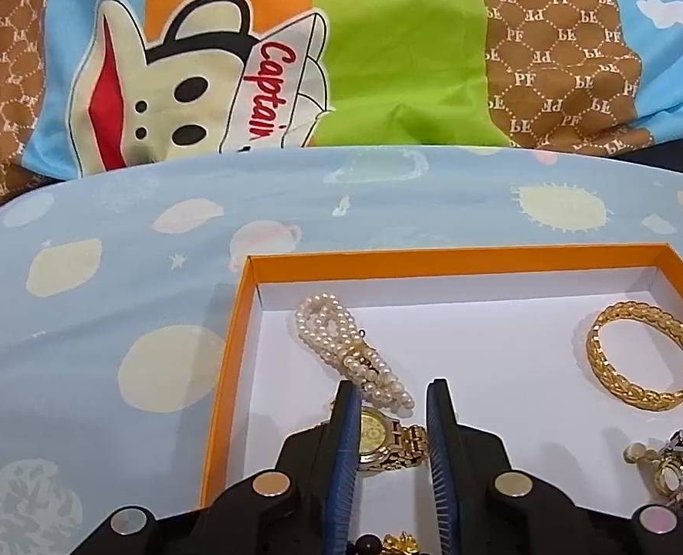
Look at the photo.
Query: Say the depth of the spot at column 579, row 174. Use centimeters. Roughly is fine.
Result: Roughly 31 centimeters from the viewpoint.
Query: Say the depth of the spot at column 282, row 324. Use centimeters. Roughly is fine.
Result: Roughly 20 centimeters from the viewpoint.
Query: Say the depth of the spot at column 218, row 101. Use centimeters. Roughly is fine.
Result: Roughly 34 centimeters from the viewpoint.
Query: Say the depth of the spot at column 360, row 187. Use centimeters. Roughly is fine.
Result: Roughly 29 centimeters from the viewpoint.
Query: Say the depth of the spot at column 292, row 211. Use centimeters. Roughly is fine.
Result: Roughly 27 centimeters from the viewpoint.
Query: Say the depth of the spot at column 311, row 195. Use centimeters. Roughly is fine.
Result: Roughly 29 centimeters from the viewpoint.
